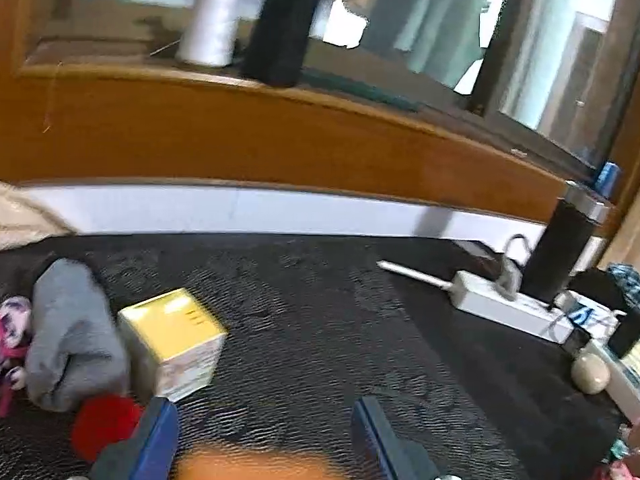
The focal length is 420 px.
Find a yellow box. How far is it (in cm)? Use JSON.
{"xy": [171, 340], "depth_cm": 22.3}
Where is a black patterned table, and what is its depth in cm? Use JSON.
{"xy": [326, 308], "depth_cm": 36.9}
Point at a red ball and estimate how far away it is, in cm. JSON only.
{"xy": [104, 427], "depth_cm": 19.1}
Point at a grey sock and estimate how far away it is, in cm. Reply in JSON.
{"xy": [73, 336], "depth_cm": 18.3}
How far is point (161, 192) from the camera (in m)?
0.398
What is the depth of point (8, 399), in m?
0.207
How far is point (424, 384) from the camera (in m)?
0.325
